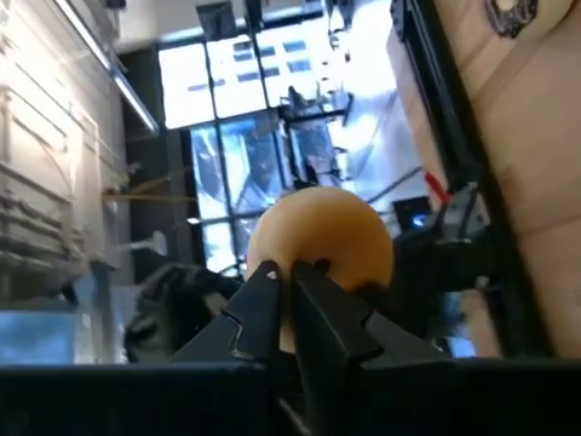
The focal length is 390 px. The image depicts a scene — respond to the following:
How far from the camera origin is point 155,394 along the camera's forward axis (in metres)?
0.033

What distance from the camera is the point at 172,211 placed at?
14.586 feet

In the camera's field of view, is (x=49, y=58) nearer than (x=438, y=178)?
No

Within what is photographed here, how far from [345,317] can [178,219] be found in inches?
178.52

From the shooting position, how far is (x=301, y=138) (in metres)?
4.308

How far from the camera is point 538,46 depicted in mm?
346

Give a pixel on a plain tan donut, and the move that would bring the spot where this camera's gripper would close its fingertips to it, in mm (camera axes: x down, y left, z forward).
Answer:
[323,242], offset (-11, -8, 1)

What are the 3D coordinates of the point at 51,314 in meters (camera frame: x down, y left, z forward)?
(0.622, 1.542, 2.405)

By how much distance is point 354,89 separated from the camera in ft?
12.190

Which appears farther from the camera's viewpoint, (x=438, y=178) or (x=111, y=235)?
(x=111, y=235)

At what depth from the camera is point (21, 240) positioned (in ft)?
8.940

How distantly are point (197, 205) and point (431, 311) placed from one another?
4.183 m

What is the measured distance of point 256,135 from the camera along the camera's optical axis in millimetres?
4500

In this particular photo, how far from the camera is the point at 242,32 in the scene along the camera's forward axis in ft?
12.096

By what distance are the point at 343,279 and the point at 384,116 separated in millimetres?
3273

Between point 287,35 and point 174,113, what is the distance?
1.620 m

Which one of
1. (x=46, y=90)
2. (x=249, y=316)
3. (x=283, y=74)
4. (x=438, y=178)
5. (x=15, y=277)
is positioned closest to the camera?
(x=249, y=316)

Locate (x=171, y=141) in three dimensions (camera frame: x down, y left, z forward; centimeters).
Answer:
(-92.5, 143.5, 462.3)
